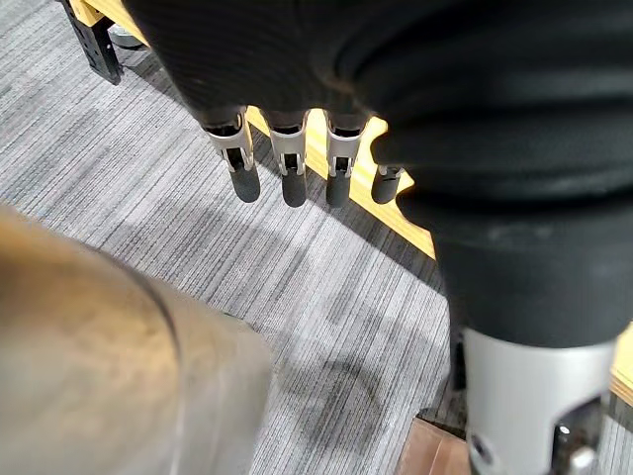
Of the spot at (293, 367) and the spot at (526, 47), the shallower in depth is the spot at (526, 47).
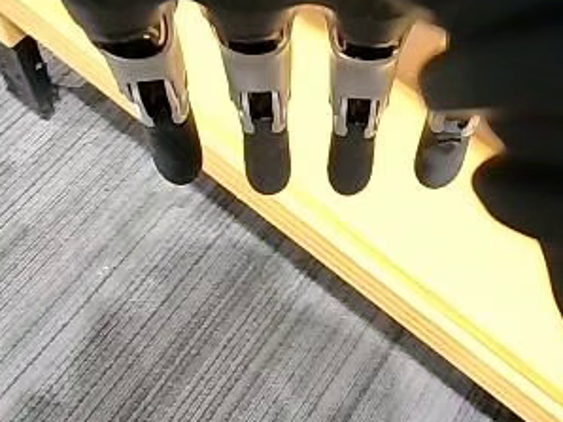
Of the spot at (114, 16) and the spot at (220, 263), the shallower in depth is the spot at (114, 16).
